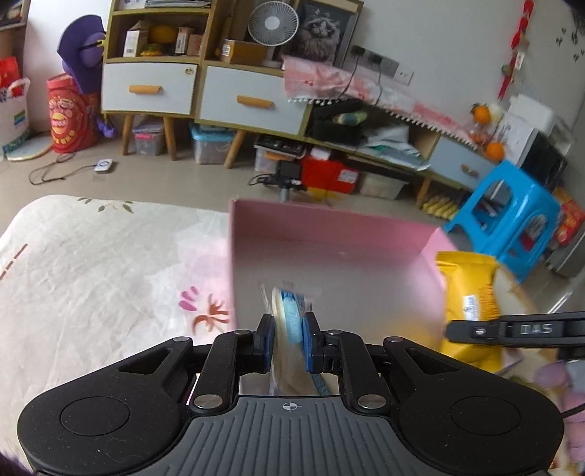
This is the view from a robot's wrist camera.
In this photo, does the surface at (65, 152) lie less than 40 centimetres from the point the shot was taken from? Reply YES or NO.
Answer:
NO
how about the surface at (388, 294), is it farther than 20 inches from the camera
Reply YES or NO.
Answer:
NO
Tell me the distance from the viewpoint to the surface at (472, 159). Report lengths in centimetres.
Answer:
about 101.9 centimetres
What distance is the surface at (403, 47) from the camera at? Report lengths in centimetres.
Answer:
about 95.4 centimetres
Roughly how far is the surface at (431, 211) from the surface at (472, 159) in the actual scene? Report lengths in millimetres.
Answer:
about 333 millimetres
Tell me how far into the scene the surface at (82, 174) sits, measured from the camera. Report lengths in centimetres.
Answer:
about 79.3 centimetres
